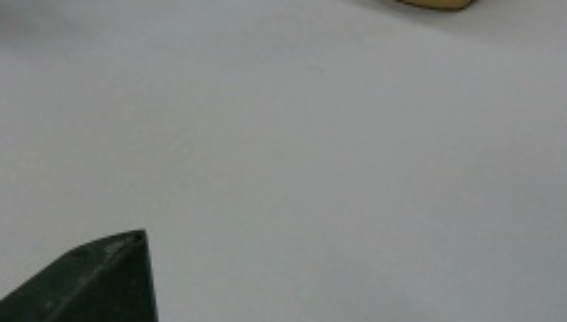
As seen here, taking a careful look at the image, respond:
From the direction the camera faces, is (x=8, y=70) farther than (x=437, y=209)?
Yes

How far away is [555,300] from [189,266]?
0.405 feet

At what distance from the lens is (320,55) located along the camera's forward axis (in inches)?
11.09

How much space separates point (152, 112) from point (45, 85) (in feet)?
0.277

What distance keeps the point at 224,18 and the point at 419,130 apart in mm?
167

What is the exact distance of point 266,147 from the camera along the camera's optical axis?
23.6cm

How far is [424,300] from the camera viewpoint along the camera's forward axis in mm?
158

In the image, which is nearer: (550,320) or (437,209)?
(550,320)

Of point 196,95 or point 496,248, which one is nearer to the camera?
point 496,248

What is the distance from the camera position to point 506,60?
239 millimetres

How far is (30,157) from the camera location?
27.7 centimetres

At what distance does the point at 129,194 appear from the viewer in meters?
0.236

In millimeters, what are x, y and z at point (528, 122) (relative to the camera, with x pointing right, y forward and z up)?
(98, 205, 16)

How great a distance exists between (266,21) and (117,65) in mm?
87

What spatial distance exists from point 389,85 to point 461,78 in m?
0.033

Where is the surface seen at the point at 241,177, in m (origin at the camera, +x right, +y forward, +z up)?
(-0.016, 0.225, -0.007)

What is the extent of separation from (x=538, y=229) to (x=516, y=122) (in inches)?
2.21

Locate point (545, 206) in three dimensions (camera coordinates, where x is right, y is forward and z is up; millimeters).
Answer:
(89, 172, -15)

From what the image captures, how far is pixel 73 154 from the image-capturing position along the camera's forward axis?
0.883 feet

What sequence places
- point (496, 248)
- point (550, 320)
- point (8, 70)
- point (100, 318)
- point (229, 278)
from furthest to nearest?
1. point (8, 70)
2. point (229, 278)
3. point (496, 248)
4. point (550, 320)
5. point (100, 318)

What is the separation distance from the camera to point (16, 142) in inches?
11.43

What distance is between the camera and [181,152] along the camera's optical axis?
248mm

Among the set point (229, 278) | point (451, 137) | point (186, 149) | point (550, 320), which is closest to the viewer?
point (550, 320)
